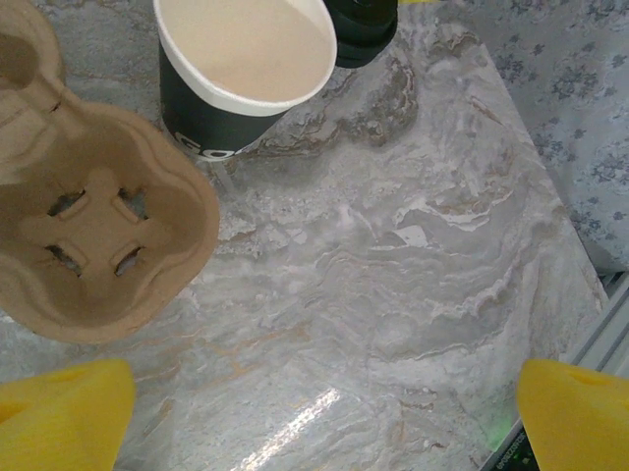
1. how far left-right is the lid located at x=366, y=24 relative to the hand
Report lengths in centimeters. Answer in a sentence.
The side offset from the fingertips to the lid located at x=366, y=24 works out to 2.8 cm to the right.
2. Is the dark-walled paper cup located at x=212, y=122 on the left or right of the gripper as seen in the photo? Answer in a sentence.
To line up with the dark-walled paper cup located at x=212, y=122, the gripper must shift left.
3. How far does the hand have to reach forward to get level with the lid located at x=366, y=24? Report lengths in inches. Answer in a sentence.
Along the gripper's pointing direction, the lid located at x=366, y=24 lies ahead of the fingertips by 9.0 in.
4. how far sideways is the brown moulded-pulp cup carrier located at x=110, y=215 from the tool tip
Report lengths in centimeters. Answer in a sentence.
I need to move sideways to line up with the brown moulded-pulp cup carrier located at x=110, y=215, and the move is 12.4 cm to the left.
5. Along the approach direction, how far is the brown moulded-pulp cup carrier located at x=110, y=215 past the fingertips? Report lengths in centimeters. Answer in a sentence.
The gripper's remaining advance to be level with the brown moulded-pulp cup carrier located at x=110, y=215 is 13.5 cm.
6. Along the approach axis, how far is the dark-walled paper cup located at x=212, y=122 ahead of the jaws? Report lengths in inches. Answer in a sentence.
The along-axis distance from the fingertips to the dark-walled paper cup located at x=212, y=122 works out to 5.3 in.
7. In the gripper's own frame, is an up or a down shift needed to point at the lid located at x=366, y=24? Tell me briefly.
It's up in the gripper's frame.
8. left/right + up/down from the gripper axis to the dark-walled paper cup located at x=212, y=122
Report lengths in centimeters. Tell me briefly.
Go 5.8 cm to the left and 3.9 cm up.
